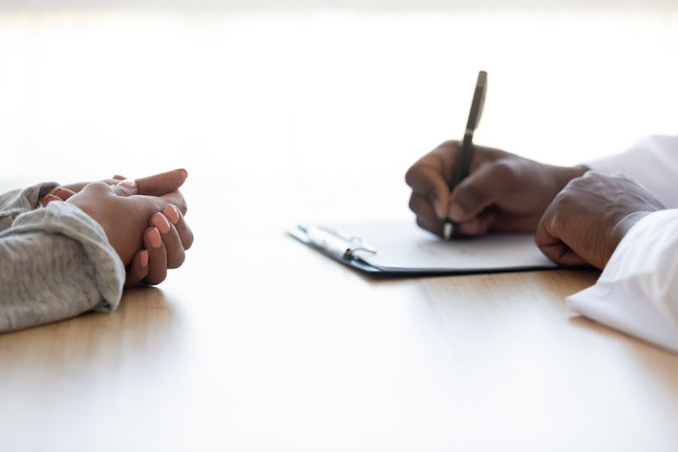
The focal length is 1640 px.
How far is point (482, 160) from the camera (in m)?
1.379
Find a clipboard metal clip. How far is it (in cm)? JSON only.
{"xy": [337, 242], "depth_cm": 127.6}
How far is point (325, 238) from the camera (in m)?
1.289
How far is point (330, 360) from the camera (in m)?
1.044
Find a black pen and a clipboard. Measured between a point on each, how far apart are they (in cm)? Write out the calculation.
Black pen: pixel (466, 145), depth ≈ 137.0 cm
Clipboard: pixel (419, 249), depth ≈ 129.3 cm
Offset across the image ≈ 9.6 cm
Depth offset = 137.0 − 129.3 = 7.7 cm
Straight-line distance = √(offset across the image² + depth offset²) = √(9.6² + 7.7²) = 12.3 cm
